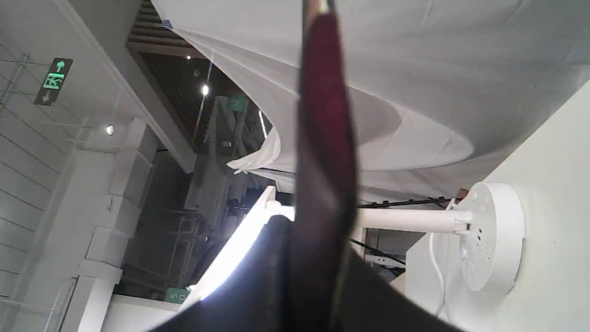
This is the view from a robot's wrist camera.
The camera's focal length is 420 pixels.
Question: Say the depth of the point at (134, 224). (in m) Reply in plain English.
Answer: Measured from the camera, the point at (134, 224) is 4.9 m away.

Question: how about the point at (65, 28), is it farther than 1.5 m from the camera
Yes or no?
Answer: yes

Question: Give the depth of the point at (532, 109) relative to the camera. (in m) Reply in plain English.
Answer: The point at (532, 109) sits 1.9 m from the camera.

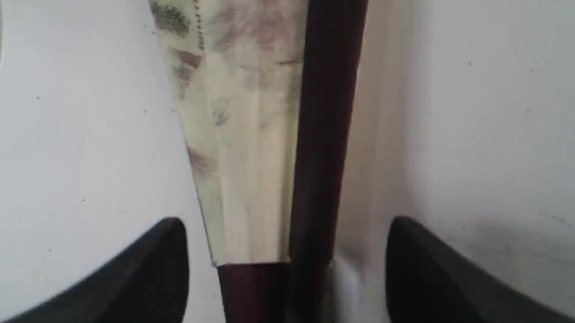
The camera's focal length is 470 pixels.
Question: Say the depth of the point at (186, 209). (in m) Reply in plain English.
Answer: Measured from the camera, the point at (186, 209) is 0.2 m away.

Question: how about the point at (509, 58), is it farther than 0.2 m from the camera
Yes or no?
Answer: no

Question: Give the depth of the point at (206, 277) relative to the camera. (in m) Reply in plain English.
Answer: The point at (206, 277) sits 0.2 m from the camera.

